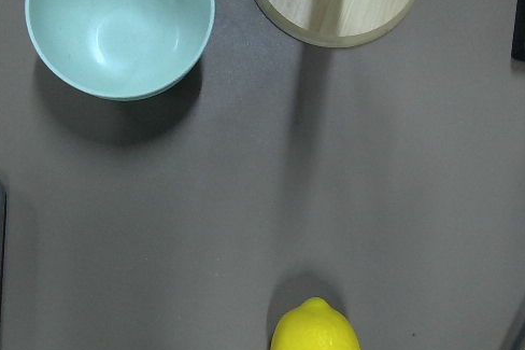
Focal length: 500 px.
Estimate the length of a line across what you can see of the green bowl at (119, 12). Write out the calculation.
Physical size: about 13.1 cm
Edges: (26, 21), (213, 21)
Size in pixels = 213 - 26 = 187 px
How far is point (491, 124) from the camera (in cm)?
41.1
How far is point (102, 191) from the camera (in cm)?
39.5
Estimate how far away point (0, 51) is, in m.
0.404
